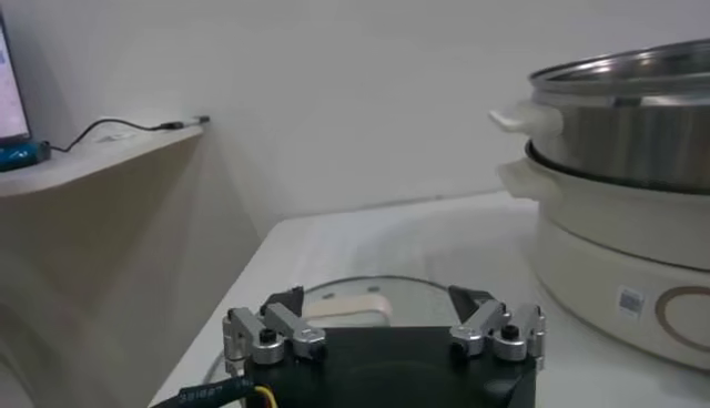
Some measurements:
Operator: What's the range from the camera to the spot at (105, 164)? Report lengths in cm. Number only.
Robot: 45.5
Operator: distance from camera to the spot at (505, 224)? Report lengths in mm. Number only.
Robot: 551
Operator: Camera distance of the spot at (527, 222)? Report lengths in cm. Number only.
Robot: 54.6
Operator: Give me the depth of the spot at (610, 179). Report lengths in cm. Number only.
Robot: 26.1
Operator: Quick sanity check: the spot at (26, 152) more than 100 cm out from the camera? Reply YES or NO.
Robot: NO
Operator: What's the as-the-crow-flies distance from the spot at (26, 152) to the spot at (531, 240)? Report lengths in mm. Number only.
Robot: 662
